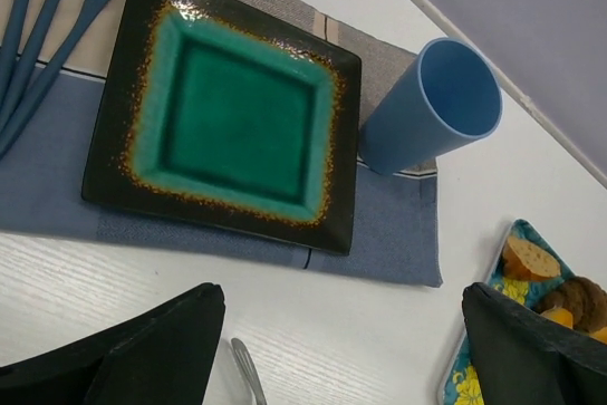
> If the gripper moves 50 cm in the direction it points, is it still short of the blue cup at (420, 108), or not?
no
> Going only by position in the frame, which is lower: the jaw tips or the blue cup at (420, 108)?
In the frame, the jaw tips appear lower than the blue cup at (420, 108).
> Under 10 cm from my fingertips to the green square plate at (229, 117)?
no
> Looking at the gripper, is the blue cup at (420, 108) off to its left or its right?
Right, judging by the image.
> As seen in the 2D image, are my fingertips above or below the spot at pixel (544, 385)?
The fingertips appear above the spot at pixel (544, 385) in the 2D image.
